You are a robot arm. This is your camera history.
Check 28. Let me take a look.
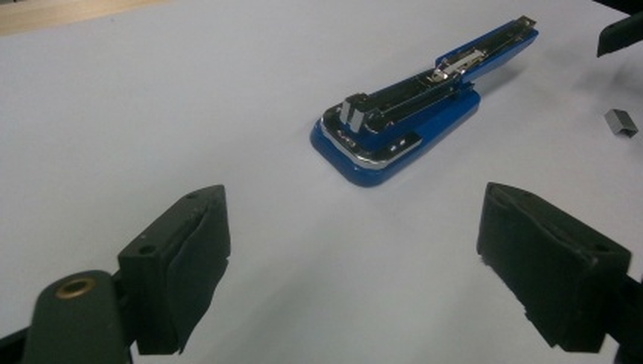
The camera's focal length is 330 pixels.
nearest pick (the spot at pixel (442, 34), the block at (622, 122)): the block at (622, 122)
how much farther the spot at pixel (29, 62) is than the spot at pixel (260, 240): 59 millimetres
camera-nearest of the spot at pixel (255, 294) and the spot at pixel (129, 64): the spot at pixel (255, 294)
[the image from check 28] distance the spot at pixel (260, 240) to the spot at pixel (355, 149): 75 millimetres
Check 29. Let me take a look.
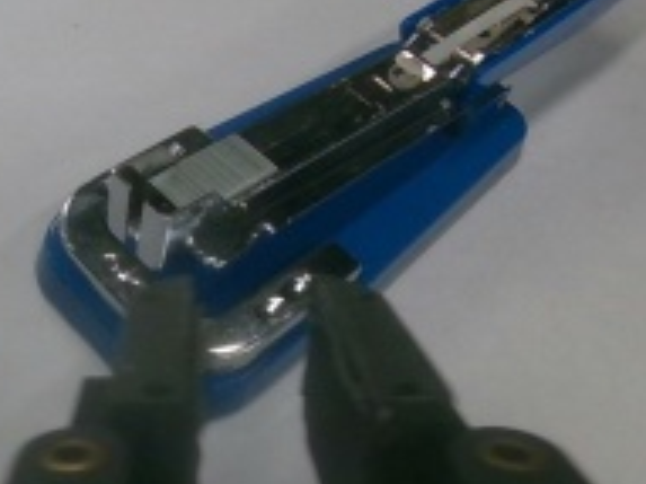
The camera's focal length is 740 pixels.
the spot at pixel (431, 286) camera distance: 183 millimetres
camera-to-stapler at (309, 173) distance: 156 millimetres
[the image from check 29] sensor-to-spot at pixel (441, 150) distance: 196 millimetres
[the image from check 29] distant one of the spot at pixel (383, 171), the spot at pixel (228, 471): the spot at pixel (383, 171)
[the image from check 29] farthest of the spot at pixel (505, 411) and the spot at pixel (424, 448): the spot at pixel (505, 411)
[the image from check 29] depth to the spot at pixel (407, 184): 187 millimetres
